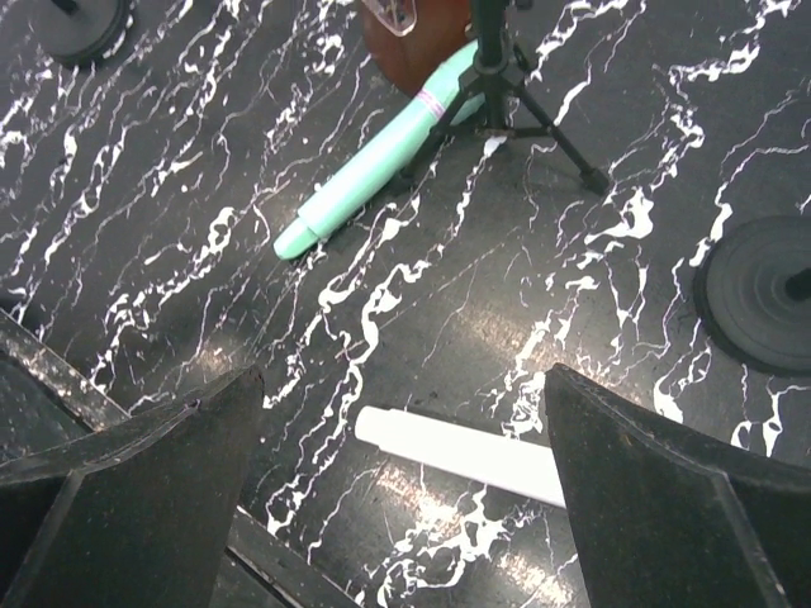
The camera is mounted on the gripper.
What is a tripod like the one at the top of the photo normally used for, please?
It is normally used to hold a camera, phone or light steady.

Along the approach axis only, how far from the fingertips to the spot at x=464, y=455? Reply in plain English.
To be level with the spot at x=464, y=455, the gripper must still advance 6.0 cm.

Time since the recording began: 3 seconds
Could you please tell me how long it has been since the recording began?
It has been 3 seconds since the recording began.

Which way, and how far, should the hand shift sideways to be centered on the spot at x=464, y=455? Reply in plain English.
Seen from the wrist camera, the spot at x=464, y=455 is offset from the fingertips by 4.0 cm to the right.

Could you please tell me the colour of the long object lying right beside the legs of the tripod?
Mint green

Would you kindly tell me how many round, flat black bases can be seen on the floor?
Two

